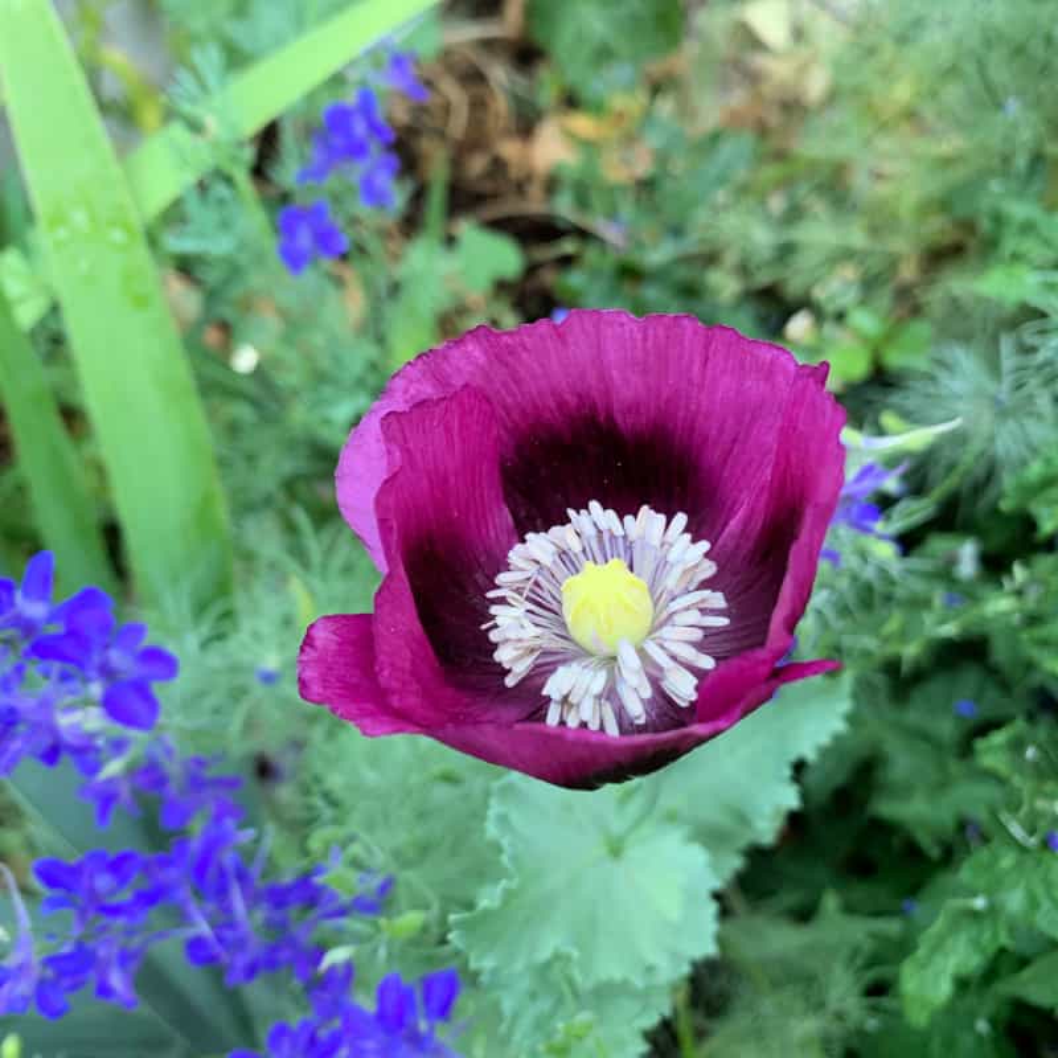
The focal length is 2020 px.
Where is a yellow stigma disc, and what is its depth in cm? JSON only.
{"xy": [607, 607], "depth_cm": 34.6}
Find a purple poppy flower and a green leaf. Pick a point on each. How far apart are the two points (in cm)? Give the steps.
Purple poppy flower: pixel (581, 544), depth ≈ 37.3 cm
Green leaf: pixel (590, 886), depth ≈ 39.5 cm
Offset across the image ≈ 6.7 cm
Depth offset = 39.5 - 37.3 = 2.2 cm
Straight-line distance = √(offset across the image² + depth offset²) = √(6.7² + 2.2²) = 7.1 cm
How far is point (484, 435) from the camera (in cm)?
34.8
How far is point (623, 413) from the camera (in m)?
0.354
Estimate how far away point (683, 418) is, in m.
0.350
